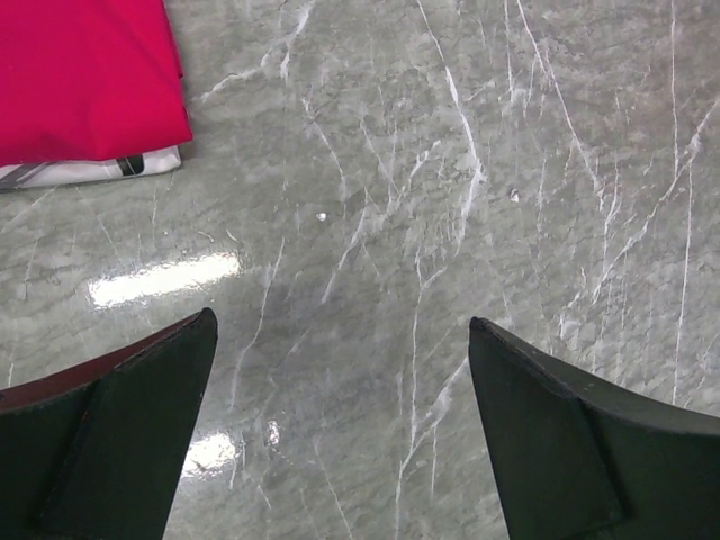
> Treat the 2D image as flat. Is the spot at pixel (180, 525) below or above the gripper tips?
Below
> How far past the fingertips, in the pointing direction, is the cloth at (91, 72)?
175 millimetres
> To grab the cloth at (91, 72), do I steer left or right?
Left
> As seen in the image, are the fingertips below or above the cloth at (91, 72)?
Below
